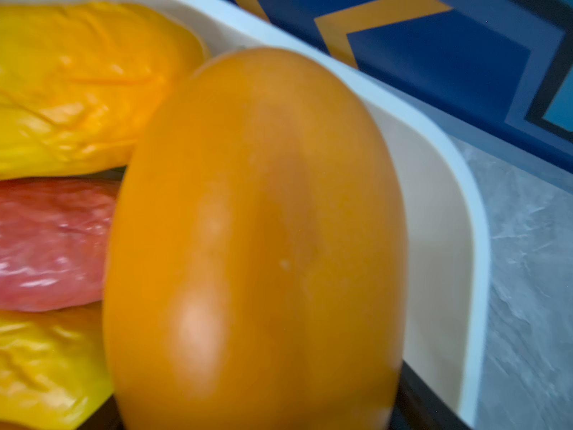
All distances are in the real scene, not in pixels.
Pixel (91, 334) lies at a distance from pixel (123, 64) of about 4.6 inches.
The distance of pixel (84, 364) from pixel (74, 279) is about 1.7 inches.
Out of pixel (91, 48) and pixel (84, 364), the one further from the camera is pixel (84, 364).
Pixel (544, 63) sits 6.8 inches from the camera.
